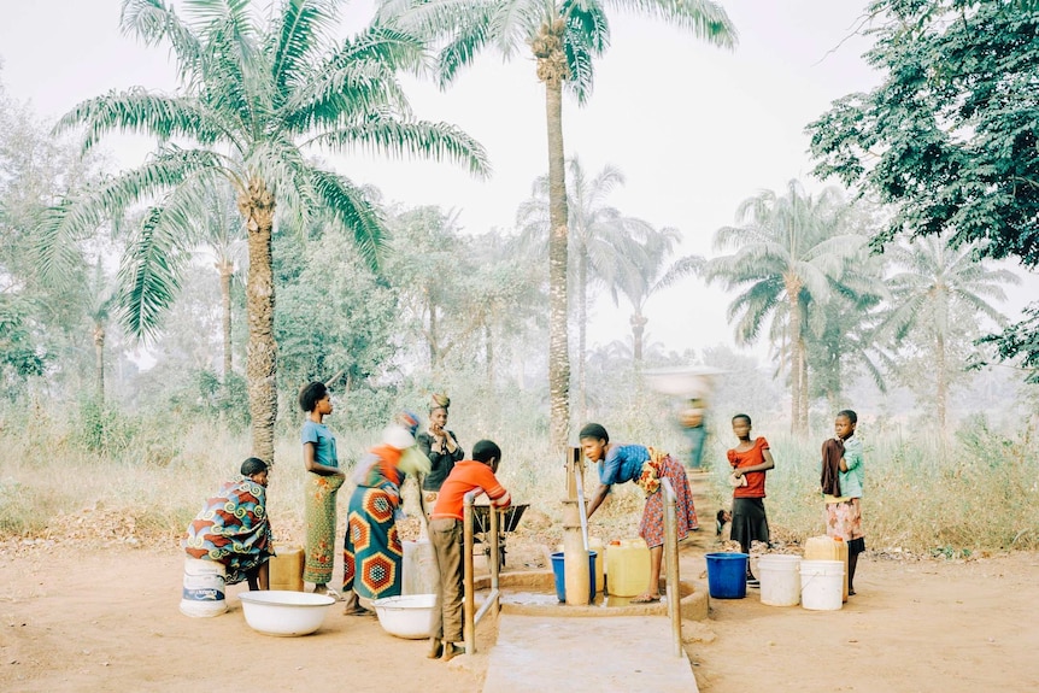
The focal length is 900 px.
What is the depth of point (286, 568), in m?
7.09
